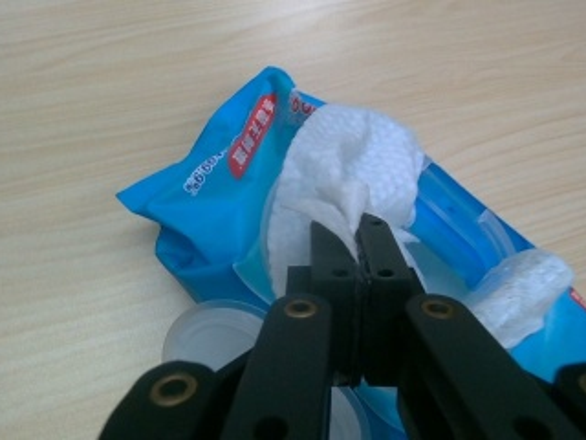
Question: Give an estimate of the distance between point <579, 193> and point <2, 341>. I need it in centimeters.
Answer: roughly 34 cm

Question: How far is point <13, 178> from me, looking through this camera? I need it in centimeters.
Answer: roughly 21 cm

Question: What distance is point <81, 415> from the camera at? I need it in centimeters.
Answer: roughly 18 cm

